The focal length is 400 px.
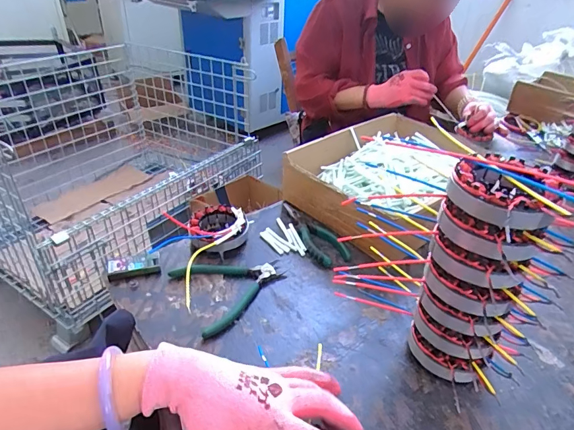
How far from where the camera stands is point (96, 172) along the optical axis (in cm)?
163.0

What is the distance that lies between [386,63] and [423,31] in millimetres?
120

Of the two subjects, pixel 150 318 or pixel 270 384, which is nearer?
pixel 270 384

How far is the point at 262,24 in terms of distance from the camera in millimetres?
1938

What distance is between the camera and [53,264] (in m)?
0.93

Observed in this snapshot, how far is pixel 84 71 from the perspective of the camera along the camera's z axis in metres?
1.67

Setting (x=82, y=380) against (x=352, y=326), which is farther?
(x=352, y=326)

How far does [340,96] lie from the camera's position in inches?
41.01

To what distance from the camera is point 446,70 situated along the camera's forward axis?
1167 millimetres

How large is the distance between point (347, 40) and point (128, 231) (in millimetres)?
766

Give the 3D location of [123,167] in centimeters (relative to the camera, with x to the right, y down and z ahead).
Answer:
(-71.9, -20.7, 175.5)

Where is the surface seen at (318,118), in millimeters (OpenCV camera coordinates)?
(93, -282, 1167)

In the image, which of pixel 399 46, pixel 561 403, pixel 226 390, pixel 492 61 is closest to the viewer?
pixel 226 390

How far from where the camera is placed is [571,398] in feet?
1.38

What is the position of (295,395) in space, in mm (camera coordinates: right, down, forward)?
(7, 152, 336)

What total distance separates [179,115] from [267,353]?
148.4 cm

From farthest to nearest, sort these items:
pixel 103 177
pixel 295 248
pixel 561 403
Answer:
pixel 103 177 > pixel 295 248 > pixel 561 403

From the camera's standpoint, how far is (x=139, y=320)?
475mm

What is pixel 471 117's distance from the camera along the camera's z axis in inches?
37.53

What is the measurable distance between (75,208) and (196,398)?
1399 millimetres

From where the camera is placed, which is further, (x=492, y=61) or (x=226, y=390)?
(x=492, y=61)

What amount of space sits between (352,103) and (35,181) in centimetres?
123.7

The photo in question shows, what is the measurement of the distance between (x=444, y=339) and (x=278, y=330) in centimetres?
18.3
